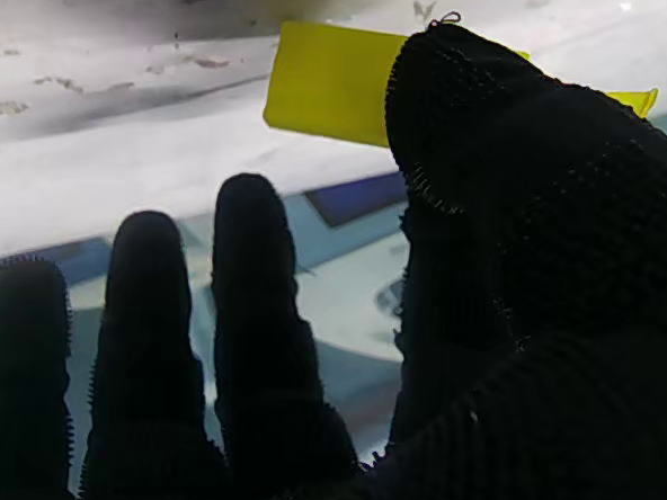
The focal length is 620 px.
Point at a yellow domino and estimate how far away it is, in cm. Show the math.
Location: (328, 85)
Edges: (323, 135), (343, 28)
Size in the image = sqrt((343 - 323)^2 + (135 - 28)^2) = 109 px
True size: about 2.0 cm
Depth = focal length * true size / size in the image = 620 * 2.0 / 109 = 11.4 cm
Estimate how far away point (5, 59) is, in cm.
10.3
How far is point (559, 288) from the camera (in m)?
0.062
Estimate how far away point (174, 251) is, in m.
0.142
